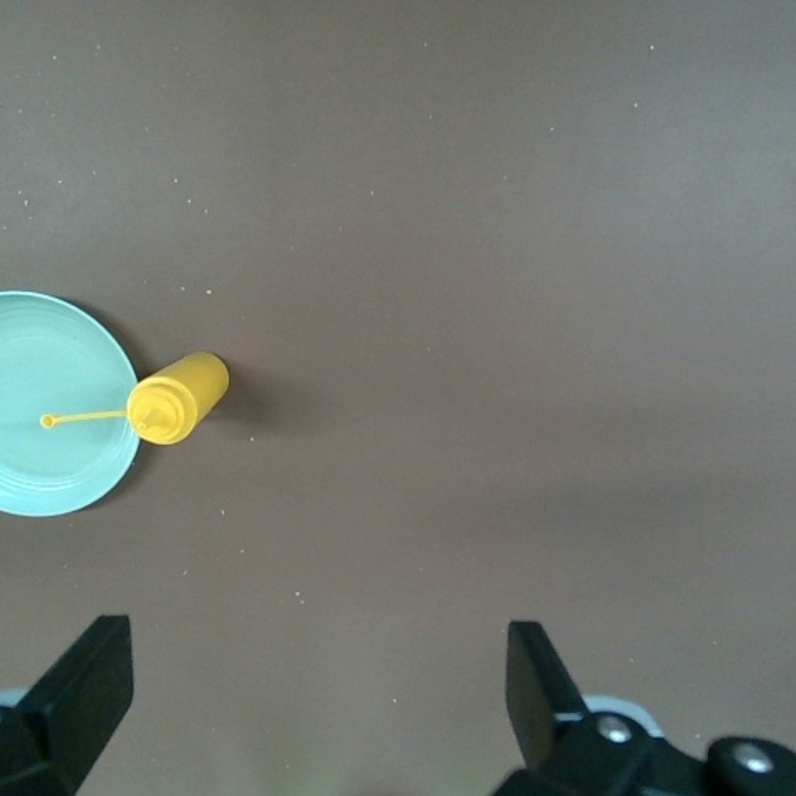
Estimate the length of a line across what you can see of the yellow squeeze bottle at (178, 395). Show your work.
Actual size ≈ 4.5 cm
Opposite edges: (156, 373), (201, 419)
Size in pixels = √((201 − 156)² + (419 − 373)²) = 64 px
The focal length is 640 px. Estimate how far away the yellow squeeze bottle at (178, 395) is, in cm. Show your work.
Depth = focal length × actual size ÷ size in pixels = 640 × 4.5 ÷ 64 = 45.0 cm
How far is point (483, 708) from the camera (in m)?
0.645
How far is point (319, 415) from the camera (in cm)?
58.0
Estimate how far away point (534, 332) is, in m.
0.570
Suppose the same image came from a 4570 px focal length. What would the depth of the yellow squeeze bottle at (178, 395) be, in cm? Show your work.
Depth = focal length × actual size ÷ size in pixels = 4570 × 4.5 ÷ 64 = 321.3 cm
